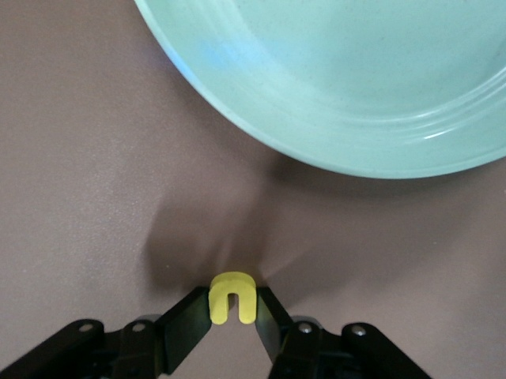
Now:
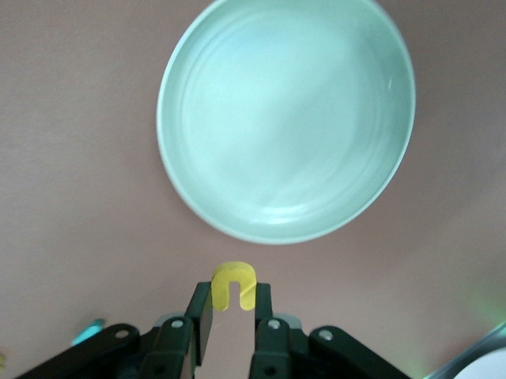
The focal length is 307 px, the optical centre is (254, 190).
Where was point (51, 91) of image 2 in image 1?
out of view
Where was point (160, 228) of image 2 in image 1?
[200, 214]
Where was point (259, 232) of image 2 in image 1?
[403, 162]
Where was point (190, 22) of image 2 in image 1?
out of view
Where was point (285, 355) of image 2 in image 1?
on the gripper
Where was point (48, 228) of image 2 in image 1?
[16, 256]
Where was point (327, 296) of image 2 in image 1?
out of view
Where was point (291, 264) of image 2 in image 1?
[476, 235]
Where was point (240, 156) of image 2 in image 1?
[316, 13]
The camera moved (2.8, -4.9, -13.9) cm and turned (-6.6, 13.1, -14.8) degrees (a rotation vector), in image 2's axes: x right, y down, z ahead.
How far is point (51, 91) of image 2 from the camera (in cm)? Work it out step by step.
Same point in image 1: out of view, so can't triangulate
Estimated depth: about 21.6 cm
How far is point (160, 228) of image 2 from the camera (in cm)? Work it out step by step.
Same point in image 1: (200, 214)
Lens distortion: small
Without the rotation = (200, 214) rotated by (6.6, -13.1, 14.8) degrees = (124, 154)
Disparity in y = 154 - 228 = -74 px
Pixels from centre = 154 - 190 = -36 px
Depth = (focal length * move down - pixels from centre * move ahead) / disparity = (307 * (-4.9) - (-36) * (-13.9)) / (-74) = (-1504.3 - 500.4) / (-74) = -2004.7 / (-74) = 27.1 cm
